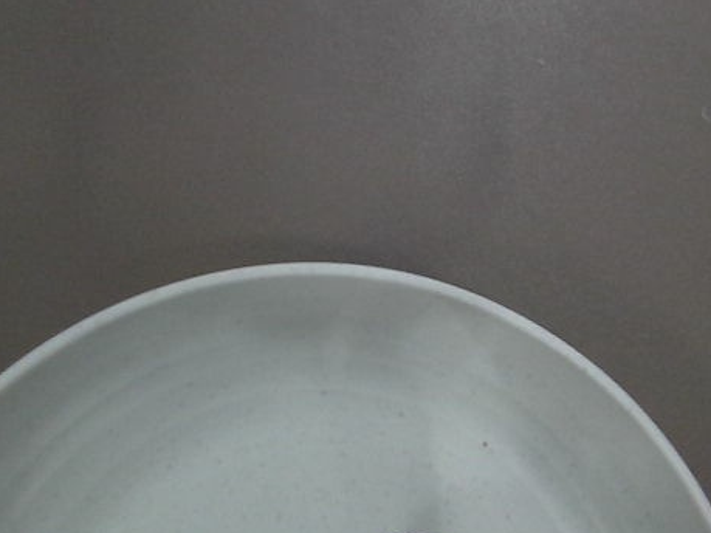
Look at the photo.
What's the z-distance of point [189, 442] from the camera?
Its depth is about 17.1cm.
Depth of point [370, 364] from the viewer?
Close to 17.7cm.
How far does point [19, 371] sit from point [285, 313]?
~5.7cm
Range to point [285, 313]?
Somewhere near 16.8cm.
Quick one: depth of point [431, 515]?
It's 17.6cm away.
